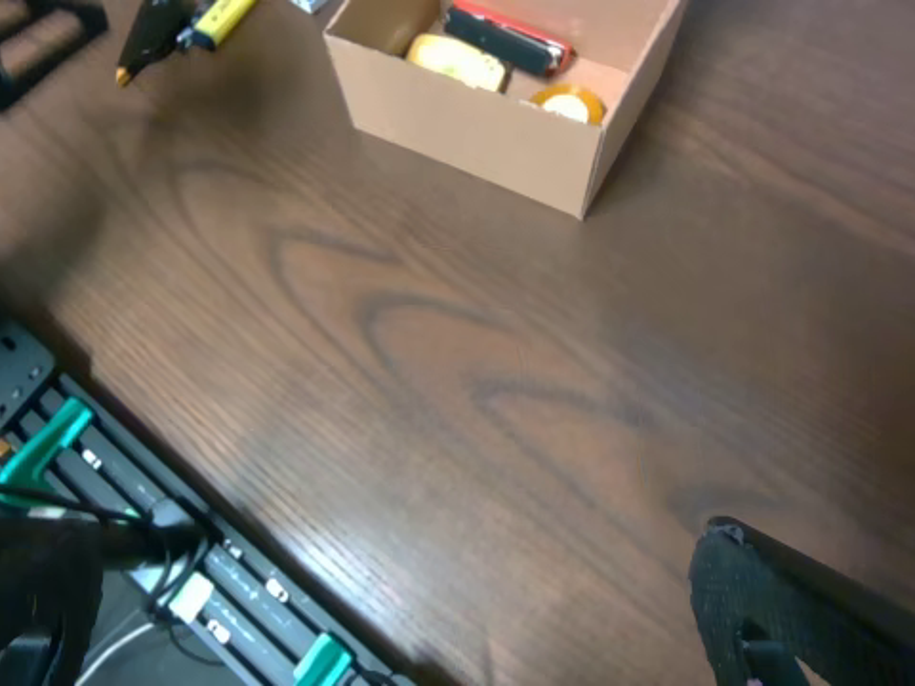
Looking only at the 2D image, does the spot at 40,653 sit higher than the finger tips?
no
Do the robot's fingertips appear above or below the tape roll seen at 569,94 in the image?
below
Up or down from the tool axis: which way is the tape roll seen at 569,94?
up
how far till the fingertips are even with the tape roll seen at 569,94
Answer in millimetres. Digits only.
403
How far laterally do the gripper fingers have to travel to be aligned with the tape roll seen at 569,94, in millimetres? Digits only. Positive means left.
-127
